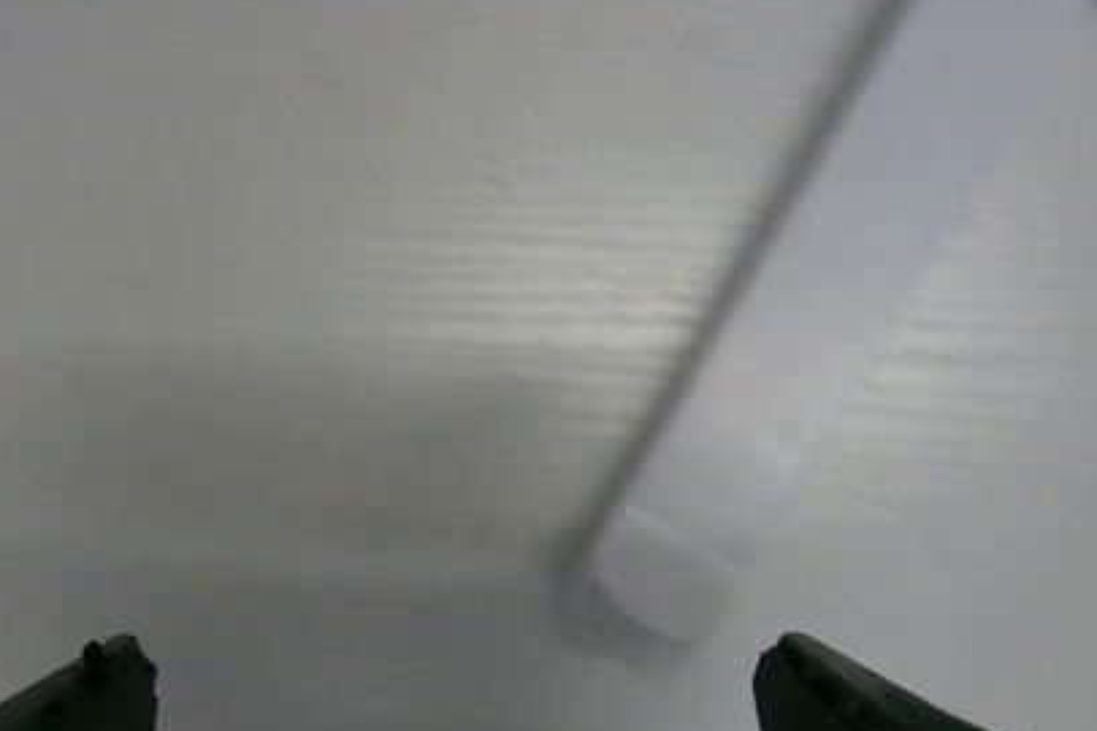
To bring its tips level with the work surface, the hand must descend 0.083 m.
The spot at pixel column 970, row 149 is 0.020 m above the work surface.
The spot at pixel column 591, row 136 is 0.000 m above the work surface.
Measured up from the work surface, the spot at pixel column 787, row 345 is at 0.019 m.
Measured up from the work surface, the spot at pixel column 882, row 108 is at 0.019 m.
